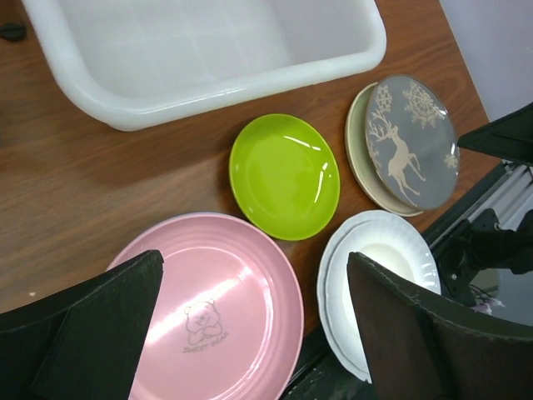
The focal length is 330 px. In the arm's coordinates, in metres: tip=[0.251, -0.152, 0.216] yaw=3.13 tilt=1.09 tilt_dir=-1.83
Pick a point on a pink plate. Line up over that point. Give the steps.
Pink plate: pixel (226, 329)
Where the gripper would land: (179, 259)
Error right in the image ≈ 0.050 m
Error up in the image ≈ -0.066 m
Image right, in the arm's axes = (cos(yaw), sin(yaw)) = (cos(3.13), sin(3.13)) = (-1.000, 0.012)
Image up, in the arm's axes = (-sin(yaw), cos(yaw)) = (-0.012, -1.000)
Move = error right × image right + error up × image up = 0.050 × (-1.000, 0.012) + (-0.066) × (-0.012, -1.000) = (-0.049, 0.067) m
Goal = tip + move = (0.251, -0.152) + (-0.049, 0.067) = (0.202, -0.085) m
Length of the move = √((-0.049)² + 0.067²) = 0.083 m
Lined up before moving (within 0.02 m)? 0.083 ≥ 0.02, so no
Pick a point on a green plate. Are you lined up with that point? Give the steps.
Green plate: pixel (284, 171)
Where the gripper would land: (179, 259)
Error right in the image ≈ 0.124 m
Error up in the image ≈ 0.108 m
Image right, in the arm's axes = (cos(yaw), sin(yaw)) = (cos(3.13), sin(3.13)) = (-1.000, 0.012)
Image up, in the arm's axes = (-sin(yaw), cos(yaw)) = (-0.012, -1.000)
Move = error right × image right + error up × image up = 0.124 × (-1.000, 0.012) + 0.108 × (-0.012, -1.000) = (-0.125, -0.107) m
Goal = tip + move = (0.251, -0.152) + (-0.125, -0.107) = (0.126, -0.259) m
Length of the move = √((-0.125)² + (-0.107)²) = 0.165 m
Lined up (within 0.02 m)? 0.165 ≥ 0.02, so no
